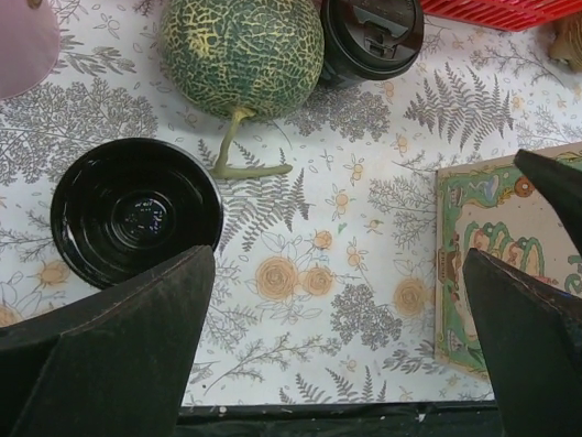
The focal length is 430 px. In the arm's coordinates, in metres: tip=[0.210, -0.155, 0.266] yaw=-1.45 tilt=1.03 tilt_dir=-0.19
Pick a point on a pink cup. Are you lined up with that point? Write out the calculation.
Pink cup: pixel (22, 17)
Going straight down, the gripper lands at: (212, 247)
Offset right in the picture ~ -0.127 m
Offset up in the picture ~ 0.137 m
Picture right, in the arm's axes = (cos(yaw), sin(yaw)) = (cos(-1.45), sin(-1.45)) = (0.121, -0.993)
Picture up, in the arm's axes = (-sin(yaw), cos(yaw)) = (0.993, 0.121)
Move = offset right * picture right + offset up * picture up = -0.127 * (0.121, -0.993) + 0.137 * (0.993, 0.121) = (0.121, 0.143) m
Goal = tip + move = (0.210, -0.155) + (0.121, 0.143) = (0.331, -0.012) m
Distance to move = sqrt(0.121**2 + 0.143**2) = 0.187 m
Lined up (within 0.02 m)? 0.187 >= 0.02, so no
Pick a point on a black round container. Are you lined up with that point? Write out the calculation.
Black round container: pixel (135, 211)
Going straight down, the gripper lands at: (212, 247)
Offset right in the picture ~ -0.061 m
Offset up in the picture ~ 0.028 m
Picture right, in the arm's axes = (cos(yaw), sin(yaw)) = (cos(-1.45), sin(-1.45)) = (0.121, -0.993)
Picture up, in the arm's axes = (-sin(yaw), cos(yaw)) = (0.993, 0.121)
Move = offset right * picture right + offset up * picture up = -0.061 * (0.121, -0.993) + 0.028 * (0.993, 0.121) = (0.020, 0.064) m
Goal = tip + move = (0.210, -0.155) + (0.020, 0.064) = (0.230, -0.091) m
Distance to move = sqrt(0.020**2 + 0.064**2) = 0.067 m
Lined up (within 0.02 m)? 0.067 >= 0.02, so no
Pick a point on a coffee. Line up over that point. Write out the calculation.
Coffee: pixel (372, 22)
Going straight down, the gripper lands at: (212, 247)
Offset right in the picture ~ 0.097 m
Offset up in the picture ~ 0.174 m
Picture right, in the arm's axes = (cos(yaw), sin(yaw)) = (cos(-1.45), sin(-1.45)) = (0.121, -0.993)
Picture up, in the arm's axes = (-sin(yaw), cos(yaw)) = (0.993, 0.121)
Move = offset right * picture right + offset up * picture up = 0.097 * (0.121, -0.993) + 0.174 * (0.993, 0.121) = (0.185, -0.075) m
Goal = tip + move = (0.210, -0.155) + (0.185, -0.075) = (0.395, -0.230) m
Distance to move = sqrt(0.185**2 + (-0.075)**2) = 0.200 m
Already lined up (within 0.02 m)? 0.200 >= 0.02, so no
